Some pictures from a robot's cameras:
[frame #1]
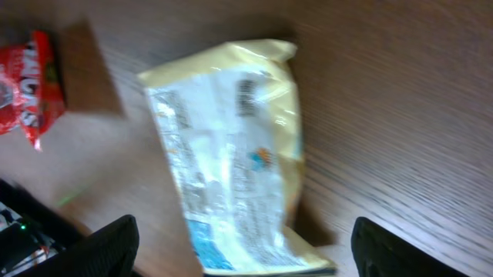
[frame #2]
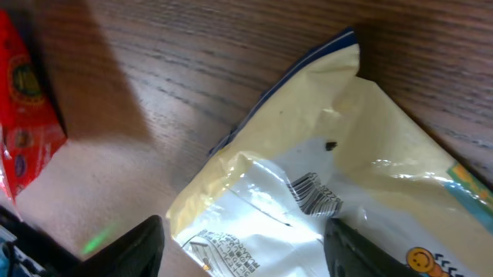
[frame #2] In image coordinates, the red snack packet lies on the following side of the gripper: left.
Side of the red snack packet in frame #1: left.
